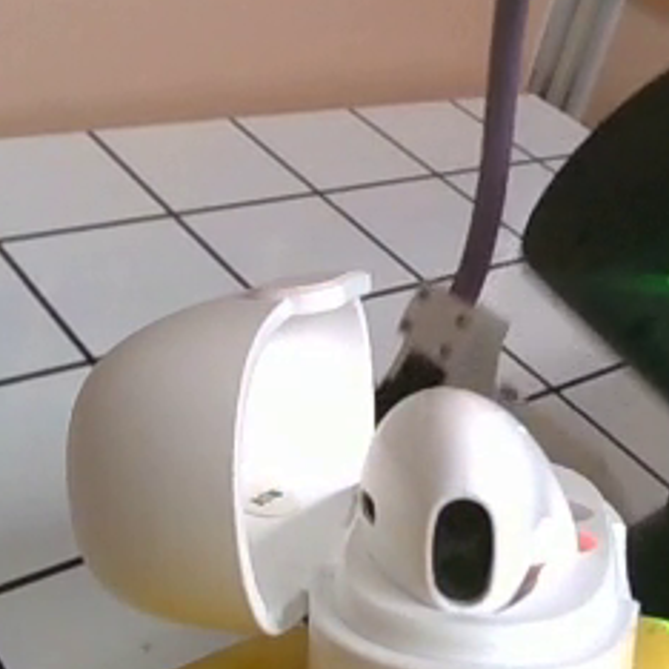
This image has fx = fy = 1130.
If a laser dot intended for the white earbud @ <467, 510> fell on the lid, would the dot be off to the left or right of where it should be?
left
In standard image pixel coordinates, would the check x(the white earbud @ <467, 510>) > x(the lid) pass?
yes
